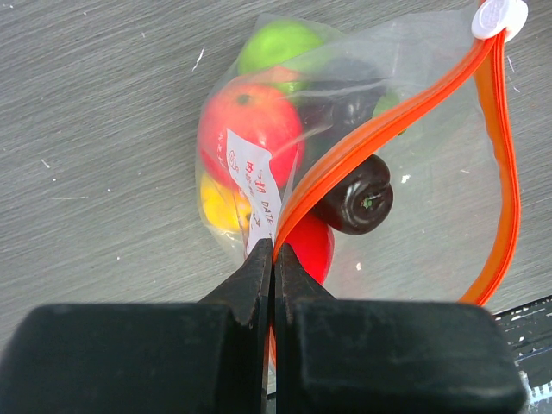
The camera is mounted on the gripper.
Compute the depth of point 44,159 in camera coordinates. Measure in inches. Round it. Approximately 13in.
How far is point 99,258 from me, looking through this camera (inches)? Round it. Approximately 14in.
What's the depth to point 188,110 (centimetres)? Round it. Approximately 33cm.
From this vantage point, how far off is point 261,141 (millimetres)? Approximately 217mm.
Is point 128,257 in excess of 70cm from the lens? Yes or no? No.
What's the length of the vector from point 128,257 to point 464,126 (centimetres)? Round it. Approximately 38cm.
